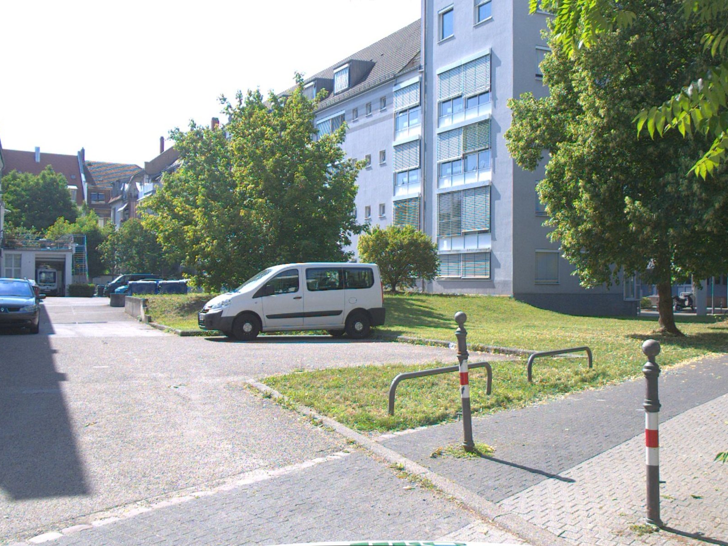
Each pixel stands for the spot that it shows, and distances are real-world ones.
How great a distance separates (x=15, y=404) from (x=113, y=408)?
3.79ft

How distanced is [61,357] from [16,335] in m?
6.81

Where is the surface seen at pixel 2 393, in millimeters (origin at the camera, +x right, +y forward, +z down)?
(-4410, 9011, 1403)

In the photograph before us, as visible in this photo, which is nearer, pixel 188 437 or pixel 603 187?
pixel 188 437

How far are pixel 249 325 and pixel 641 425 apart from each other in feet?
40.8

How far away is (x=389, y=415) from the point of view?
289 inches

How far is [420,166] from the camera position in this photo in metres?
40.8

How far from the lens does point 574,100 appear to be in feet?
64.7

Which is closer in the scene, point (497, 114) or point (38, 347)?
point (38, 347)

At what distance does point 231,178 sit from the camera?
1117 inches

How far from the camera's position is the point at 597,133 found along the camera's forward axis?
17.8 m

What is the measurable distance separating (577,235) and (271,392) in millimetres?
11690

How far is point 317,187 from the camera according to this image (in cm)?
2581

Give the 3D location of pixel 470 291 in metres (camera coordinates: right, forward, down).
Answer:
(5.36, 36.80, 0.91)

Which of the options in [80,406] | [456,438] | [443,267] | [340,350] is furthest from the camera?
[443,267]

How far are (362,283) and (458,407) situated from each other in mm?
12005

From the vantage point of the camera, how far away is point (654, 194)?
17.6 meters

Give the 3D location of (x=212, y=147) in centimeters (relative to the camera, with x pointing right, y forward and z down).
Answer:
(-583, 2828, -461)

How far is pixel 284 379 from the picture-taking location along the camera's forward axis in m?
9.70

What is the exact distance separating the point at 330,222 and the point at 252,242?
9.76 ft

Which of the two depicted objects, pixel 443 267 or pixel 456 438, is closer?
pixel 456 438

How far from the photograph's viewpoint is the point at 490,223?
35453 mm

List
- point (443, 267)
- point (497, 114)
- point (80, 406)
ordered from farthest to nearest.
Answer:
point (443, 267)
point (497, 114)
point (80, 406)
